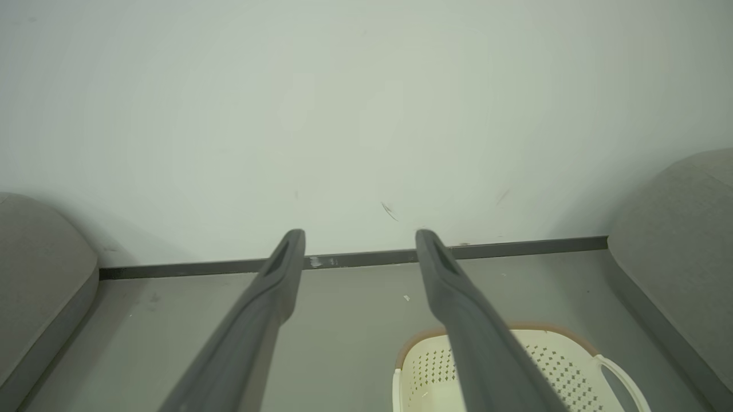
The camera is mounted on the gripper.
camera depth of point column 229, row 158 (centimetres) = 55.3
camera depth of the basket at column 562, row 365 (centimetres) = 40.1
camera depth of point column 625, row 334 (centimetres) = 51.3
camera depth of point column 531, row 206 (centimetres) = 61.5
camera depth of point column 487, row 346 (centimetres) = 6.2
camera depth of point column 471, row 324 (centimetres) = 6.8
